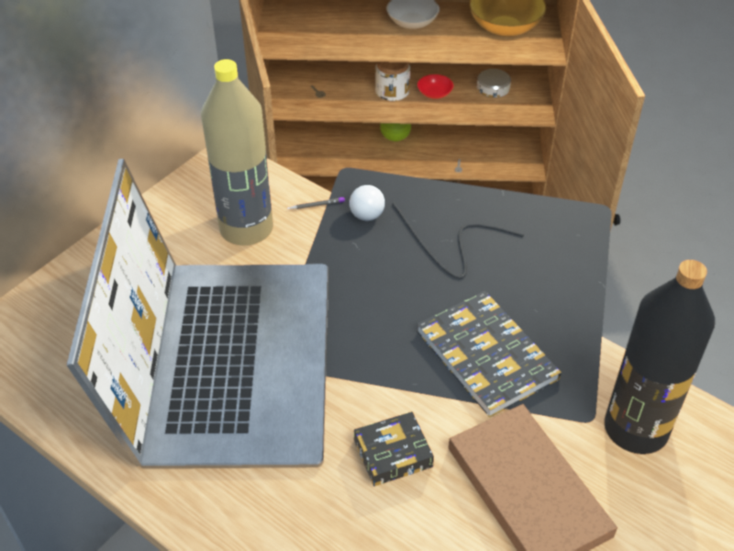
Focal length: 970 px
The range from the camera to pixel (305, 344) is 4.6 ft.
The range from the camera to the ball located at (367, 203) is 5.1 ft.
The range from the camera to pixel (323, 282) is 4.8 ft.
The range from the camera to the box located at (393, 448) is 4.1 ft.
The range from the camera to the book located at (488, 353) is 4.5 ft.
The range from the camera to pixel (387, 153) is 8.6 ft.
